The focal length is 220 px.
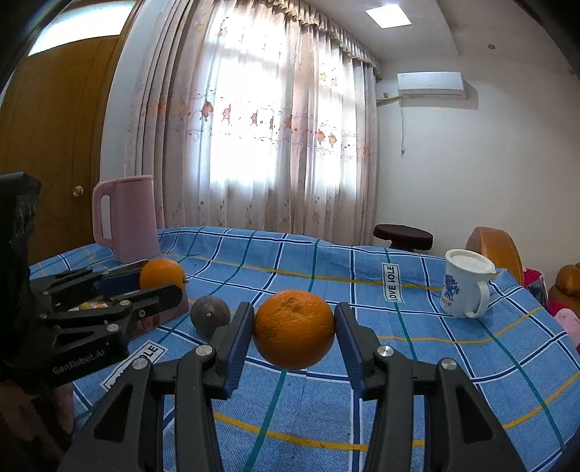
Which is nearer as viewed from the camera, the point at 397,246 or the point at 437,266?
the point at 437,266

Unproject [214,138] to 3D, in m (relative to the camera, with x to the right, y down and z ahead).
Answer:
(-0.445, -0.634, 1.097)

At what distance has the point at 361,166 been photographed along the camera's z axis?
2120 millimetres

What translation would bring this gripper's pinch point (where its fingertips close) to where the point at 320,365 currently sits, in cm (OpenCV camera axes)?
(3.0, 8.8, 8.8)

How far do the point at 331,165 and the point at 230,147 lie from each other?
98.1 centimetres

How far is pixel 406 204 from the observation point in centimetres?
225.6

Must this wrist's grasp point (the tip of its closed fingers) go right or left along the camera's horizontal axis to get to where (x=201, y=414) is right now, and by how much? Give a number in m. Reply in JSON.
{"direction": "left", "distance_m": 0.026}

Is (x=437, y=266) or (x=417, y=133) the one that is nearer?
(x=437, y=266)

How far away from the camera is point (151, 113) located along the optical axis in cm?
79.7

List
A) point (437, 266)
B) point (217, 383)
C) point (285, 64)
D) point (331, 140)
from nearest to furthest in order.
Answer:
point (217, 383)
point (437, 266)
point (285, 64)
point (331, 140)

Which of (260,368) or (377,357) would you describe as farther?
(260,368)

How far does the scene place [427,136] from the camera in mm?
1891

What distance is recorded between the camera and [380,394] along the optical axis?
0.06 meters

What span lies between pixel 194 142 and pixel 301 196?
2.861 feet

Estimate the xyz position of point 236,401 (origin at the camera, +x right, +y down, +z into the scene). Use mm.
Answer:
(-51, 138, 164)

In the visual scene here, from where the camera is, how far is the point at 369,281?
0.41 m

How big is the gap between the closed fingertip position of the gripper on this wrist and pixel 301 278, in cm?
29.8

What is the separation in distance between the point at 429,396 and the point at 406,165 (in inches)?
104.21

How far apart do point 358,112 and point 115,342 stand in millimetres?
2494

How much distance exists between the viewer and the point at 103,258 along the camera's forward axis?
17.51 inches

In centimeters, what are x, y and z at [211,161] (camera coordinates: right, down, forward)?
(-45.9, -50.1, 112.9)

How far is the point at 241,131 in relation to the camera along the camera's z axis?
122.2 cm

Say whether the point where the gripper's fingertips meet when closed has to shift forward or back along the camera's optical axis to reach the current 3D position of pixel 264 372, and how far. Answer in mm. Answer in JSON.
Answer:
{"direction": "forward", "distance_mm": 75}

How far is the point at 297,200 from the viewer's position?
1629 mm

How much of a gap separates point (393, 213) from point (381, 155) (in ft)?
2.35

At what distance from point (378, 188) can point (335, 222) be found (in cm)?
82.9

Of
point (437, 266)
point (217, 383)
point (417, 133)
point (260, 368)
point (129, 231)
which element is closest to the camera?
point (217, 383)
